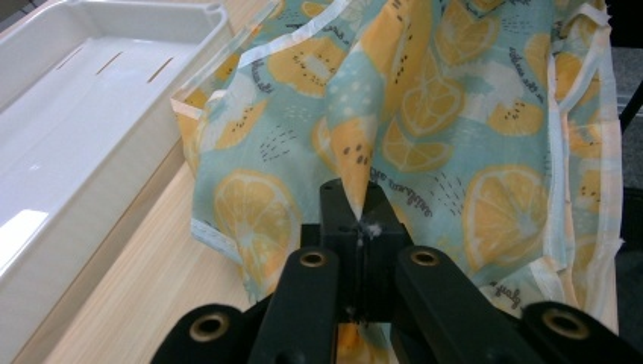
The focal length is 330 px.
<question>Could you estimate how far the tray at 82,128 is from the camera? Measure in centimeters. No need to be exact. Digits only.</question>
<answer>26</answer>
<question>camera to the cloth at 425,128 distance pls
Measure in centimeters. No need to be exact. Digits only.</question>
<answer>15</answer>
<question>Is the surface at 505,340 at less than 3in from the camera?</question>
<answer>yes</answer>
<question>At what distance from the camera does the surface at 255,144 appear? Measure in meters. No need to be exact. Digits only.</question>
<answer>0.13</answer>
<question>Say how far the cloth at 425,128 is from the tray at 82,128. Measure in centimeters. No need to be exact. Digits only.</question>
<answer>26</answer>
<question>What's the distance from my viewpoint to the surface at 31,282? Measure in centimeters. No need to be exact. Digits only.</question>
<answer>16</answer>
